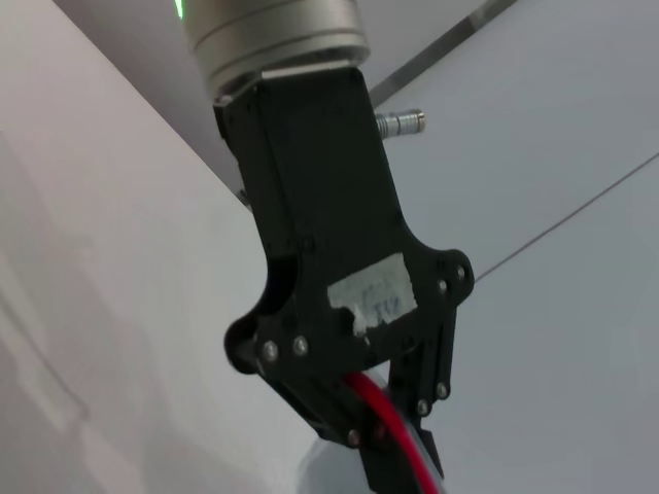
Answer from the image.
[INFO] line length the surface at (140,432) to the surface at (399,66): 85 cm
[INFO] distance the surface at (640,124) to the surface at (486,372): 36 cm
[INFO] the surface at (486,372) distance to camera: 72 cm
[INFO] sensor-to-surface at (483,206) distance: 85 cm
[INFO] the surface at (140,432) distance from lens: 34 cm
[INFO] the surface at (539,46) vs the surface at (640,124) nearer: the surface at (640,124)
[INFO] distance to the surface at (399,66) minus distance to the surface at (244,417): 60 cm
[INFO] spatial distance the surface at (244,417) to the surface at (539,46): 75 cm
